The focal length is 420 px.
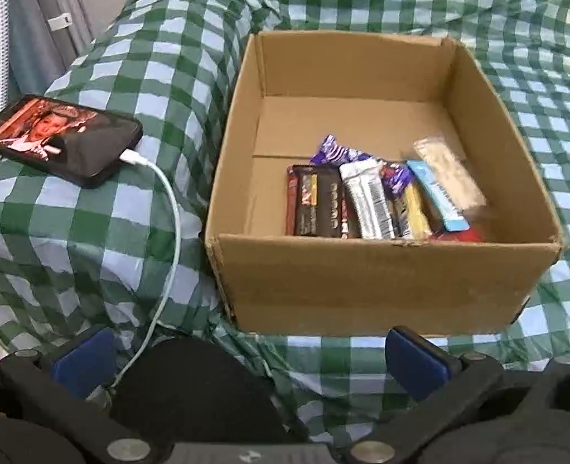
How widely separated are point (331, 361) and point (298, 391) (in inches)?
1.71

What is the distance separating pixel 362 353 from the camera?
1.208 feet

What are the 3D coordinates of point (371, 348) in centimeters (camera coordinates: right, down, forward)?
(8.1, 10.7, 37.0)

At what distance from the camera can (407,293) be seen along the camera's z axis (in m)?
0.32

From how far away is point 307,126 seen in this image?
52.6 centimetres

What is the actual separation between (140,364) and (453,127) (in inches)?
18.61

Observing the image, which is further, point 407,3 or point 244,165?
point 407,3

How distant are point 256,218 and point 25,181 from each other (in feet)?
0.76

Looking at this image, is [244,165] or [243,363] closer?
[243,363]

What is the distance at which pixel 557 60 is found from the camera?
0.66 metres

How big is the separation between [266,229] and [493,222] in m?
0.24

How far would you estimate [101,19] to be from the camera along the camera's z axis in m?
0.95

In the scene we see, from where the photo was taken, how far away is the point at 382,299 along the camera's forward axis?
328 mm

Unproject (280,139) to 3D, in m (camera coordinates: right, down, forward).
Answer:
(-0.005, -0.115, 0.509)

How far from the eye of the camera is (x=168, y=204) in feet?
1.07

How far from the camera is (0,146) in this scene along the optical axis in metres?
0.30

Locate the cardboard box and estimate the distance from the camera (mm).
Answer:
(381, 190), 414 mm

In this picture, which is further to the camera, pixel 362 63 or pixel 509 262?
pixel 362 63
